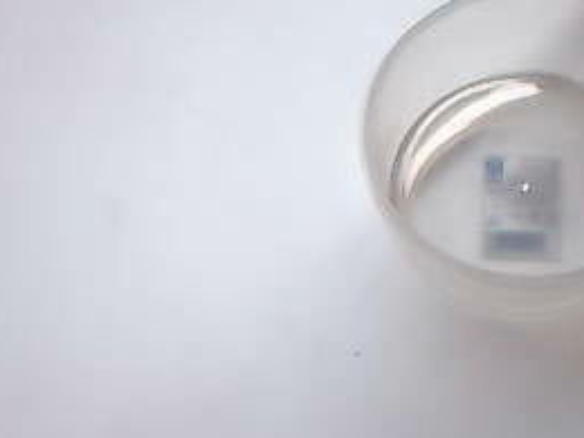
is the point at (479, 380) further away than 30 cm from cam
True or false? True.
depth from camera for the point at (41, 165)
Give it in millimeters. About 579 mm.
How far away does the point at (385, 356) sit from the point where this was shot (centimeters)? About 50.6 cm.
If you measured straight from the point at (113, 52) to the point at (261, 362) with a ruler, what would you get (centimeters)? About 20.7 cm.
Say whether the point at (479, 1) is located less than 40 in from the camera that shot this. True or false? True.
